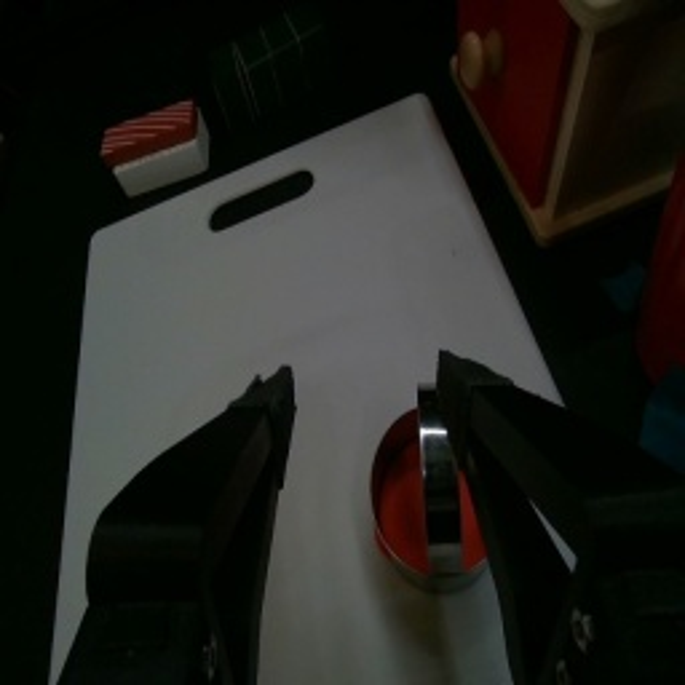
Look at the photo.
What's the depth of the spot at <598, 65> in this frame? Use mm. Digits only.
197
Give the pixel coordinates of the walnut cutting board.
No walnut cutting board in view.
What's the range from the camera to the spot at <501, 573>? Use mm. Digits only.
105
